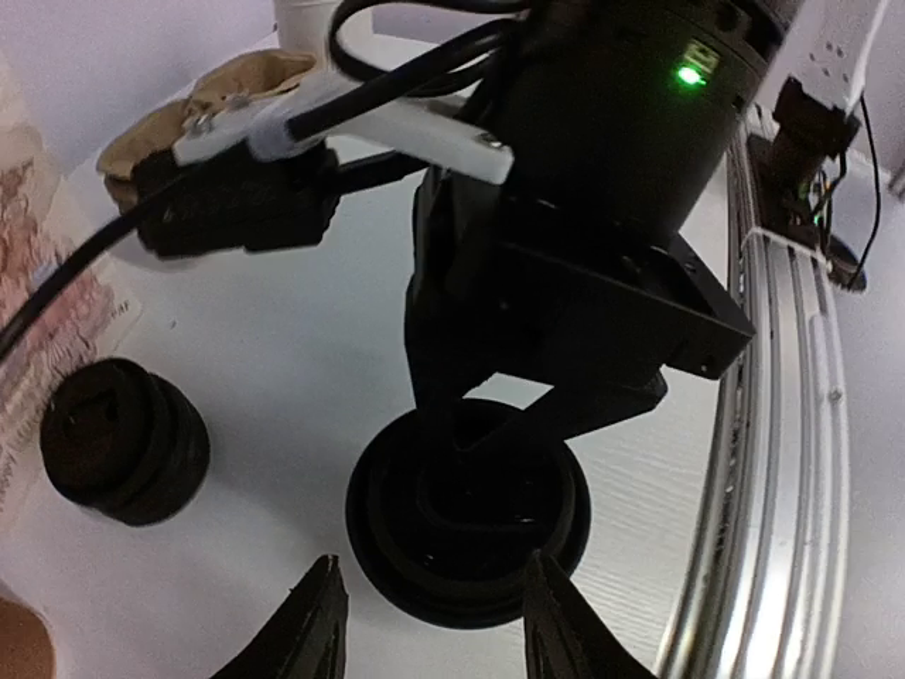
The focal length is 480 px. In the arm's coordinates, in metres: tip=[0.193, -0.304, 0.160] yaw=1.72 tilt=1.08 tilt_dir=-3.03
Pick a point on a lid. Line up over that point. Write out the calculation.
Lid: at (465, 531)
Spot straight below the gripper: (428, 600)
Offset right in the picture ≈ 0.011 m
Offset up in the picture ≈ 0.022 m
Picture right, in the arm's axes = (cos(yaw), sin(yaw)) = (cos(1.72), sin(1.72)) = (-0.149, 0.989)
Picture up, in the arm's axes = (-sin(yaw), cos(yaw)) = (-0.989, -0.149)
Move = offset right × picture right + offset up × picture up = 0.011 × (-0.149, 0.989) + 0.022 × (-0.989, -0.149) = (-0.023, 0.008) m
Target = tip + move = (0.193, -0.304) + (-0.023, 0.008) = (0.170, -0.296) m
Length of the move = √((-0.023)² + 0.008²) = 0.024 m
Lined up to begin with (within 0.02 m)? 0.024 ≥ 0.02, so no
